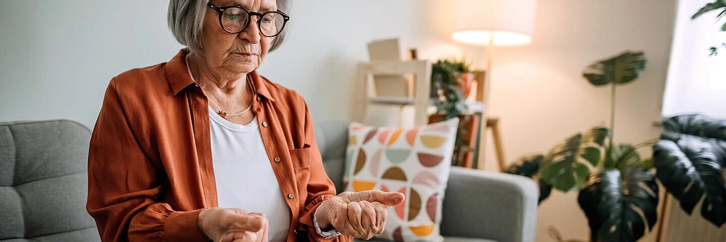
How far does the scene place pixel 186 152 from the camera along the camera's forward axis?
93cm

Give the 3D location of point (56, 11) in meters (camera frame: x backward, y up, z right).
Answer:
(-1.22, 0.28, -0.80)

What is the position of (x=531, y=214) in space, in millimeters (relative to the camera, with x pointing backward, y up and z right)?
(-1569, -311, 562)

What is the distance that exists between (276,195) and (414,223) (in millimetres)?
646

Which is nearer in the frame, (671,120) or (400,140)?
(400,140)

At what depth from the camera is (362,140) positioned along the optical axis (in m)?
1.75

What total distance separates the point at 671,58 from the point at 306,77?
1.91m

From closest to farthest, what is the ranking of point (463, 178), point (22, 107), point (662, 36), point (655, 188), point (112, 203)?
1. point (112, 203)
2. point (22, 107)
3. point (463, 178)
4. point (655, 188)
5. point (662, 36)

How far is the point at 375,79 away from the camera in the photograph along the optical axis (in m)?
2.20

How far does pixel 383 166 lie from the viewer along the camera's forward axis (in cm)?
165

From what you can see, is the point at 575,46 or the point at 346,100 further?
the point at 575,46

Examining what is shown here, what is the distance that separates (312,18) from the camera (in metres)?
2.02

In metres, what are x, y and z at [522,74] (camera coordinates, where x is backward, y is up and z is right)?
(-3.05, 0.30, 1.03)

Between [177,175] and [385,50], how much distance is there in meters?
1.33

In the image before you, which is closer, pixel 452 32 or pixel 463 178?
pixel 463 178

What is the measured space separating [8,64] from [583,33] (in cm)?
274

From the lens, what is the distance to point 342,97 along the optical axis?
2221 mm

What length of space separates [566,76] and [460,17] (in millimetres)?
832

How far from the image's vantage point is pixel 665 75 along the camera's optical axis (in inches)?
97.0

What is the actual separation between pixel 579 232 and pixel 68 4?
8.99 feet

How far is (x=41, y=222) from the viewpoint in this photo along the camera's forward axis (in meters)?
1.03

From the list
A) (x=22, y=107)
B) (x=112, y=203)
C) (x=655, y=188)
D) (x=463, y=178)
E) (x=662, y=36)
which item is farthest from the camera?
(x=662, y=36)

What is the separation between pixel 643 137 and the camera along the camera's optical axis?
2.55m
